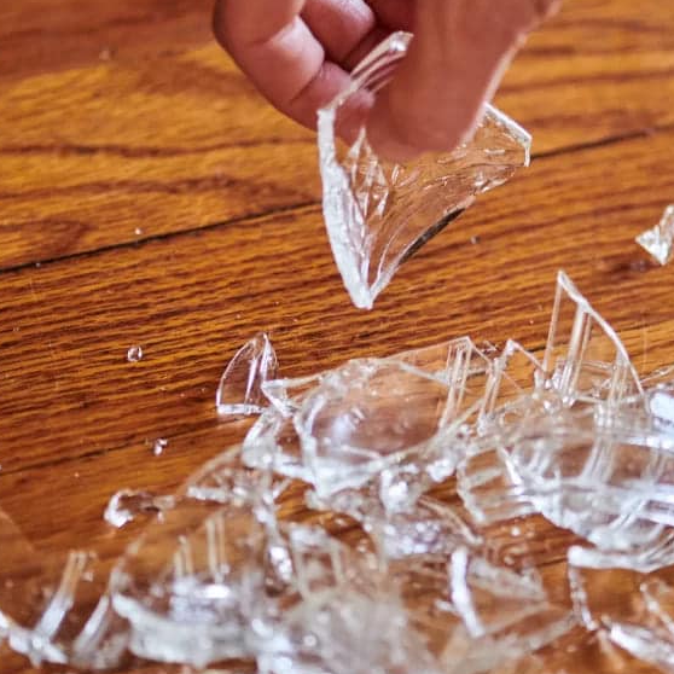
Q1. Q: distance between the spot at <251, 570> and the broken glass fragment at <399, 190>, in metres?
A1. About 0.118 m

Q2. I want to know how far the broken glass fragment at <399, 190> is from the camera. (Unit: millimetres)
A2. About 620 mm

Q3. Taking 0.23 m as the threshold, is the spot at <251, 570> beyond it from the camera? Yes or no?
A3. Yes

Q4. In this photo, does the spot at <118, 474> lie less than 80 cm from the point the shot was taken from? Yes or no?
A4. Yes

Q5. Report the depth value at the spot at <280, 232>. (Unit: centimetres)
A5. About 64.3 cm

